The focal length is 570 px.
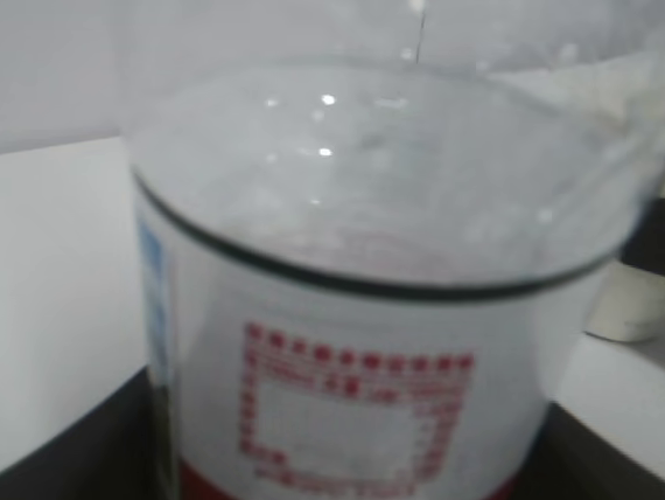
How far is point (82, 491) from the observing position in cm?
7.6

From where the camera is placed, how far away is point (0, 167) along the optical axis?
29.0cm

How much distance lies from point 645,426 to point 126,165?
0.856ft

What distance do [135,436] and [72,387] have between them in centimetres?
9.7

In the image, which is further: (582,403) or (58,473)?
(582,403)

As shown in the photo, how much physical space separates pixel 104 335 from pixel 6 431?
4.4 centimetres

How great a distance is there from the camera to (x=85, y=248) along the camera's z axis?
0.788ft

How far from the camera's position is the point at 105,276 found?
0.23 meters

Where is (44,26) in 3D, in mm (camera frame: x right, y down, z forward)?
(-143, -111, 284)

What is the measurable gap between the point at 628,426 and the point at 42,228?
0.24 m

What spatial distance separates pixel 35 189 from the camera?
0.905 ft

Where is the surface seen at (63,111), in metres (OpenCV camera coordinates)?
(-0.146, -0.075, 0.310)

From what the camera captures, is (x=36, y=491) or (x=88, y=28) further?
(x=88, y=28)

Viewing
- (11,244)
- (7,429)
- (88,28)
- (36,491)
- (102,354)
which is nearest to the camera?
(36,491)

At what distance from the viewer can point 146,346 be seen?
186mm

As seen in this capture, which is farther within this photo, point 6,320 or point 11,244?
point 11,244

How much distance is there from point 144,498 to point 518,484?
6.5 centimetres

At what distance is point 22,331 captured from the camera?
7.74 inches

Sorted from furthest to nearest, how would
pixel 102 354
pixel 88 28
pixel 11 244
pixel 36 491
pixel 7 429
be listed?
pixel 88 28
pixel 11 244
pixel 102 354
pixel 7 429
pixel 36 491

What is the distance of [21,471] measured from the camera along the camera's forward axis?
78mm

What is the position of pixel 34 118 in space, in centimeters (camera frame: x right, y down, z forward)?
(-15.8, -7.0, 30.3)

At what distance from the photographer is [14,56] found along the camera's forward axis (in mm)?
282
